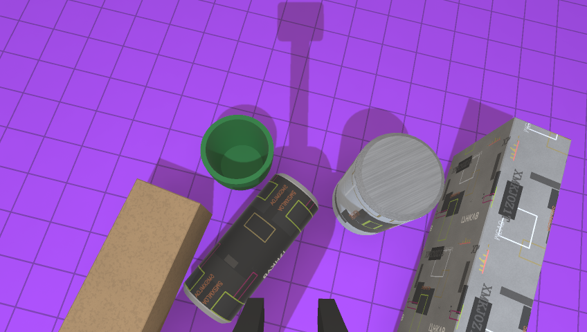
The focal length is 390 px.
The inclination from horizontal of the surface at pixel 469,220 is 90 deg.
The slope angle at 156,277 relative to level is 0 deg.
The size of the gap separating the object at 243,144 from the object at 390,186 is 2.5 in.
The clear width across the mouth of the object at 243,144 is 2.2 in.
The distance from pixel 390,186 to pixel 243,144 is 6.9 in.
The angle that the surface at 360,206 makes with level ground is 90 deg.
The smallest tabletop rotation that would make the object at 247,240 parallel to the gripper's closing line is 52 deg.
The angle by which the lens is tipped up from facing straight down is 15 deg.
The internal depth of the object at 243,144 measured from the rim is 2.1 in.
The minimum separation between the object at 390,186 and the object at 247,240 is 0.7 in.
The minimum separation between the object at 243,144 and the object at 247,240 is 0.2 in.
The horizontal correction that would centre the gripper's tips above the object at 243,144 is 5.0 in.
